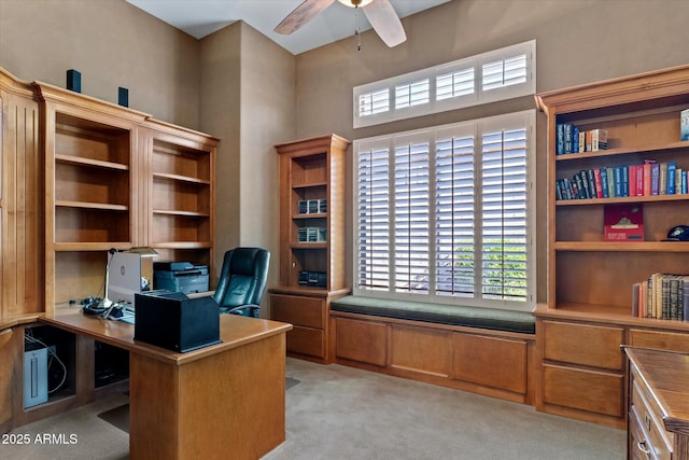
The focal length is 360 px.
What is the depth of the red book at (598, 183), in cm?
279.9
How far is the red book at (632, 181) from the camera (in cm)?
267.6
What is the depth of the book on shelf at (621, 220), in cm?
285.5
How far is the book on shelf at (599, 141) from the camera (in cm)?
280.5
